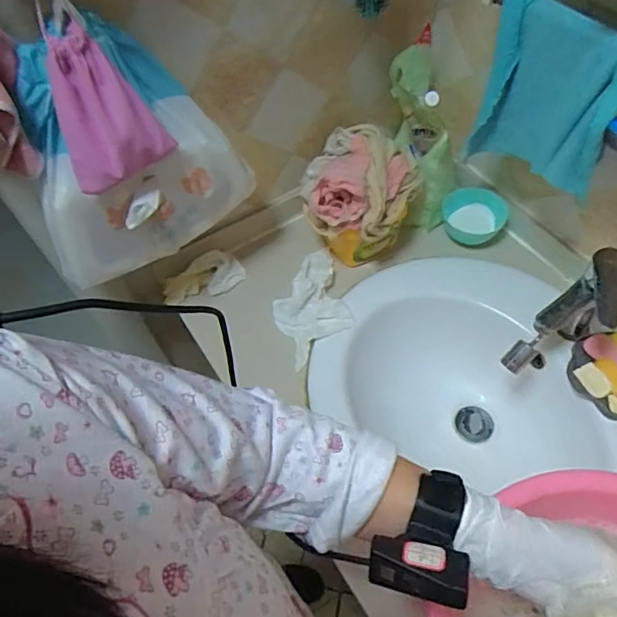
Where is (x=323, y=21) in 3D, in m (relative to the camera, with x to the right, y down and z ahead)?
(0.020, -0.374, 0.680)

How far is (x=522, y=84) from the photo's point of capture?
60.3cm

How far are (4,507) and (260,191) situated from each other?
695mm

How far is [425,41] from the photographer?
753mm

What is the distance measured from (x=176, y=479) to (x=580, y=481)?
16.94 inches

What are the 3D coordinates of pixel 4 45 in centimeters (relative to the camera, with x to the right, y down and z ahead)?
(-28.0, -24.2, 48.0)

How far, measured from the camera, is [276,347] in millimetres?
764

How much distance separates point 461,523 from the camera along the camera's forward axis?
392mm

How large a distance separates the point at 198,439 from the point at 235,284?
52.2cm

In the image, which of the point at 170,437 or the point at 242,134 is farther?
the point at 242,134

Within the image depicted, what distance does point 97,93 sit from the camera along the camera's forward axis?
0.489 meters

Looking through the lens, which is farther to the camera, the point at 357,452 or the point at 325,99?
the point at 325,99

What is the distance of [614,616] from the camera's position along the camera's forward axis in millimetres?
331

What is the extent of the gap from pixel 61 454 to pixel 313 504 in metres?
0.211

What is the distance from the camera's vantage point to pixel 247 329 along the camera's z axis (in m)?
0.776

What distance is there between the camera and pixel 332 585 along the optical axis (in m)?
1.245

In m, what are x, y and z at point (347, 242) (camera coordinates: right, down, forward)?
(0.057, -0.099, 0.774)

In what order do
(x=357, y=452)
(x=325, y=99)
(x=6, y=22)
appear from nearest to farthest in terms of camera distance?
(x=357, y=452) < (x=6, y=22) < (x=325, y=99)

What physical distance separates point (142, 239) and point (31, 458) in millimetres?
451

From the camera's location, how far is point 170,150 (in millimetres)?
557

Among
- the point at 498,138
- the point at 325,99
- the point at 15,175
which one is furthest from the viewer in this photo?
the point at 325,99

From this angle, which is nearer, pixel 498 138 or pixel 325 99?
pixel 498 138

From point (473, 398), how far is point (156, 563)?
25.99 inches
